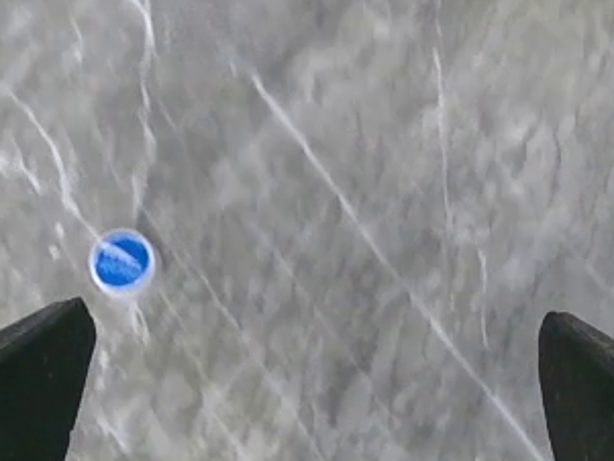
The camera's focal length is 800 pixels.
(1) The spot at x=7, y=425 is how far from the camera?
Solution: About 11.9 centimetres
(2) Distance of the spot at x=596, y=166 from the lens?
Solution: About 38.5 centimetres
(3) What's the depth to the spot at x=319, y=302?
Solution: About 36.8 centimetres
(4) How far does the camera sit from the spot at x=592, y=31?
Solution: About 40.4 centimetres
(5) How far into the scene is the spot at x=184, y=445, counting from the camera?
Solution: About 35.2 centimetres
